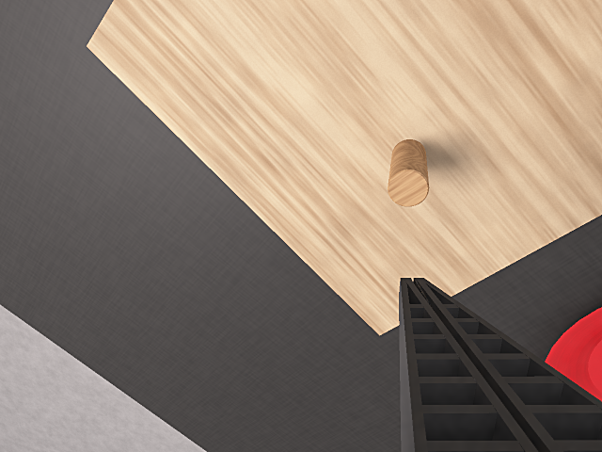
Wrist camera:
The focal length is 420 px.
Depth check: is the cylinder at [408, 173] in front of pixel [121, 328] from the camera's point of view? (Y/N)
Y

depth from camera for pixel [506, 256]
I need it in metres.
0.336 metres

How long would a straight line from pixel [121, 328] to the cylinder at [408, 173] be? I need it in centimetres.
38.3 centimetres

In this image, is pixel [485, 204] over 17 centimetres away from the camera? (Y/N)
Y

